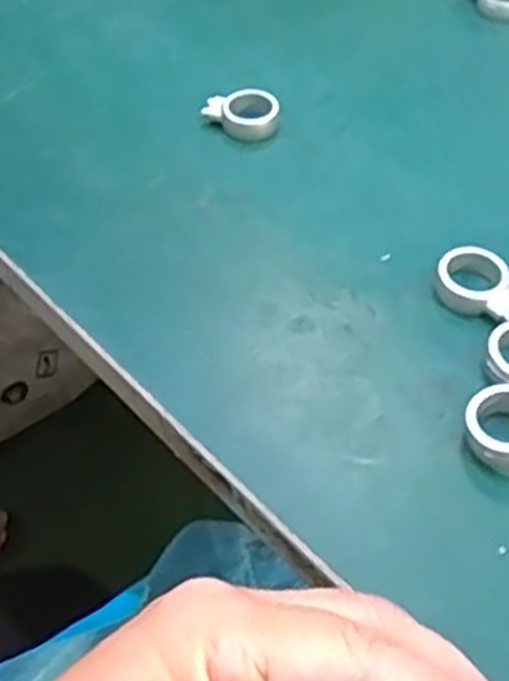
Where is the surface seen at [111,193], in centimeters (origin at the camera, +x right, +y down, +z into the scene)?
(-6.1, -6.3, 36.1)

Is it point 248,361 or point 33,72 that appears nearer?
point 248,361

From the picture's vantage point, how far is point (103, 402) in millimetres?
1111

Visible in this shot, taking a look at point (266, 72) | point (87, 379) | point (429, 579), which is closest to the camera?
point (429, 579)

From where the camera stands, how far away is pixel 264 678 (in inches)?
7.70

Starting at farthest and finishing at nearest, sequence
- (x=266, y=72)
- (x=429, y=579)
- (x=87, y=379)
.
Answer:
(x=87, y=379), (x=266, y=72), (x=429, y=579)

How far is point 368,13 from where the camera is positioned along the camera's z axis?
442mm

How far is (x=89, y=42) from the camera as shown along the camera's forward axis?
1.387ft

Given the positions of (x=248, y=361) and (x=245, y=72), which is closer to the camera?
(x=248, y=361)

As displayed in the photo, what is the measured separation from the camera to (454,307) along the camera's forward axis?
0.311m

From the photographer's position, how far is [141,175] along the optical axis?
1.191 feet

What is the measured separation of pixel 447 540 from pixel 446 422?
40mm

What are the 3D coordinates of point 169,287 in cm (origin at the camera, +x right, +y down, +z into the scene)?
(-3.2, -2.0, 32.4)

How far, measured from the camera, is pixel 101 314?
0.317m

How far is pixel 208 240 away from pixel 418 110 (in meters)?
0.129

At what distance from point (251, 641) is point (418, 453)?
10.2 centimetres

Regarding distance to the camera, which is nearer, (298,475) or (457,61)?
(298,475)

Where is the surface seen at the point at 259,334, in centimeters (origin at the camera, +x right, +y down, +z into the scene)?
(0.2, -0.3, 30.7)

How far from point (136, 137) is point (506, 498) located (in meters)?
0.217

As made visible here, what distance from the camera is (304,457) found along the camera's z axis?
27.9 centimetres

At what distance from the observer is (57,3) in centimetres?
45.2

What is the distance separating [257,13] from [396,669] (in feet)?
1.139

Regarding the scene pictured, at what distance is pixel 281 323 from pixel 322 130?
0.377 ft
